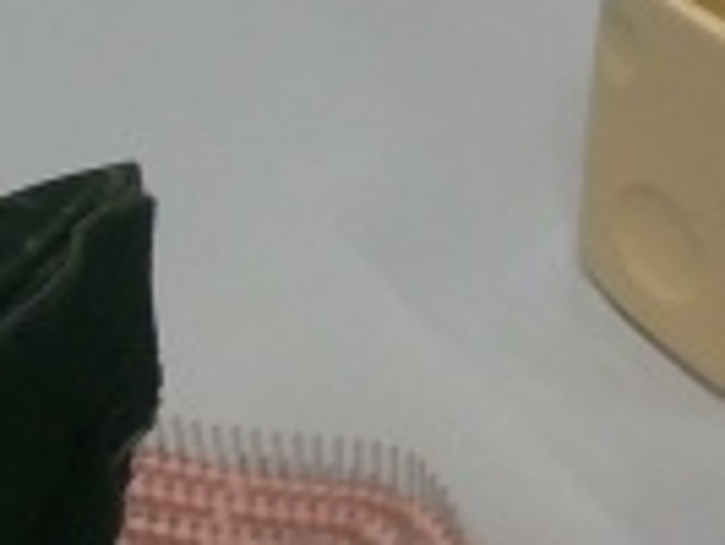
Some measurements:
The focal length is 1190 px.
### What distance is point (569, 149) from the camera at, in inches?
Approximately 15.1 inches.

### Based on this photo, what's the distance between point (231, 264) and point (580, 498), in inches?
Best guess: 4.9 inches.

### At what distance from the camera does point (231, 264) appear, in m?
Around 0.356 metres.

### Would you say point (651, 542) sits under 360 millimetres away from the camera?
Yes.

